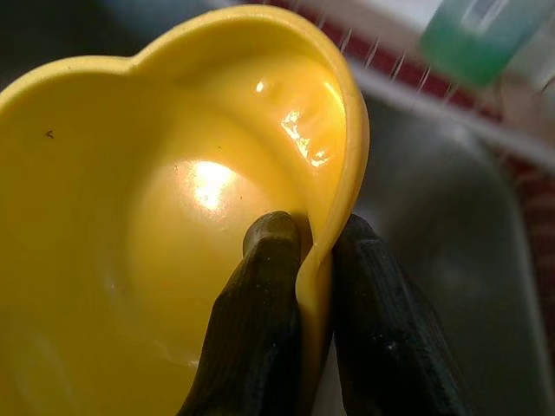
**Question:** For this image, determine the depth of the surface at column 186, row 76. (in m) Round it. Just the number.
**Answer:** 0.08

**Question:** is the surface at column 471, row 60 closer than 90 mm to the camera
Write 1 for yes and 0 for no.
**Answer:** 0

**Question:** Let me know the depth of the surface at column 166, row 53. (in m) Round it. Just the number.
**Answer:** 0.07

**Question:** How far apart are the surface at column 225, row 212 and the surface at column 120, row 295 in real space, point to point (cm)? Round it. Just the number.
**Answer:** 5

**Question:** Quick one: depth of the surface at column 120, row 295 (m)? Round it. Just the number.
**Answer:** 0.12

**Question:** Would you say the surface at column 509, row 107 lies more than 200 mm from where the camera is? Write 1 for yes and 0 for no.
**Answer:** 1

